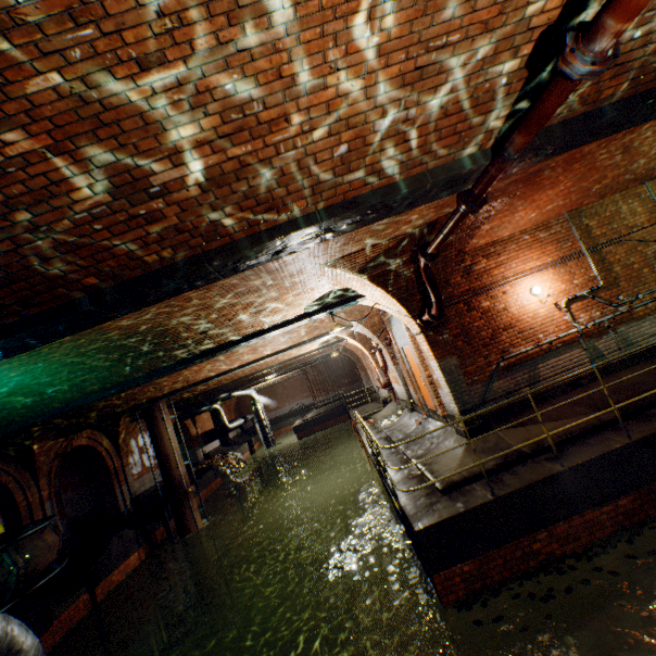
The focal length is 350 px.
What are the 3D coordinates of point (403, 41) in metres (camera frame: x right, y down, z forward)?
(0.52, -1.98, 2.38)

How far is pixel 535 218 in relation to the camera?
844 cm

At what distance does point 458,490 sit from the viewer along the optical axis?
21.1ft

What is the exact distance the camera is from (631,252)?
28.2ft

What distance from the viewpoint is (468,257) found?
8634 millimetres

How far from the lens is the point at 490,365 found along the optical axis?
27.1 ft

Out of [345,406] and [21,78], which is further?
[345,406]

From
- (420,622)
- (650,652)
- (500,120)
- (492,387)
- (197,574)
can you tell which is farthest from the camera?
(197,574)

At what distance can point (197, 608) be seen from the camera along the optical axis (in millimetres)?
15374

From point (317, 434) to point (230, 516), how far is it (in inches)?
376

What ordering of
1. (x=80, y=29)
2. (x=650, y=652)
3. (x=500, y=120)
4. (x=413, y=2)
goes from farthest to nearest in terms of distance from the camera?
(x=650, y=652)
(x=500, y=120)
(x=413, y=2)
(x=80, y=29)

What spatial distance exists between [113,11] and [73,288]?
8.34 feet

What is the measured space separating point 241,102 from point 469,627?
7.50 metres

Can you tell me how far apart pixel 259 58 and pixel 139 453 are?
72.7 feet

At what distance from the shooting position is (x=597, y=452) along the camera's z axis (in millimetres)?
5836

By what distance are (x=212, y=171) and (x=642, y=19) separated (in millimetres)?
3880

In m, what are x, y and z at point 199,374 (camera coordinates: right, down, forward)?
(-4.71, 1.68, 12.74)

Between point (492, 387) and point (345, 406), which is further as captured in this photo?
point (345, 406)

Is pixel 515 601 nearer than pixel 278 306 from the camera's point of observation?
Yes

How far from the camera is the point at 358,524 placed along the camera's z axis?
18716 mm

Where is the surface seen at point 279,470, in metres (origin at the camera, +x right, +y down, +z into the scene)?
(-4.39, 12.97, 31.78)

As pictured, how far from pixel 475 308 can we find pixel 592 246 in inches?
134

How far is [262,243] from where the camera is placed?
3600 mm
